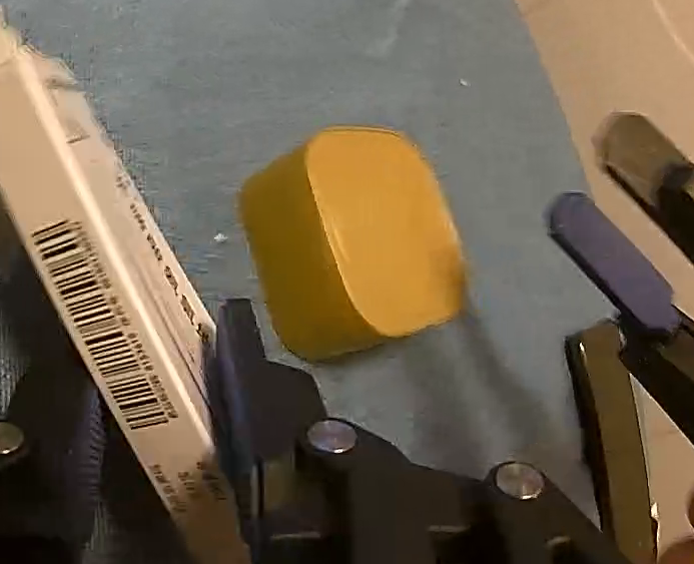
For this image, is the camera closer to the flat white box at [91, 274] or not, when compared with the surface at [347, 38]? Yes
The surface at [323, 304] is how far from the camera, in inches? About 6.5 in
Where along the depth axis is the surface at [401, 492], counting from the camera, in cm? About 8.0 cm
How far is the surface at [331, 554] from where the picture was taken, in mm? About 75 mm
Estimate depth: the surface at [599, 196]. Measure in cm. About 57.4 cm
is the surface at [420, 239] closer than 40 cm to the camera Yes
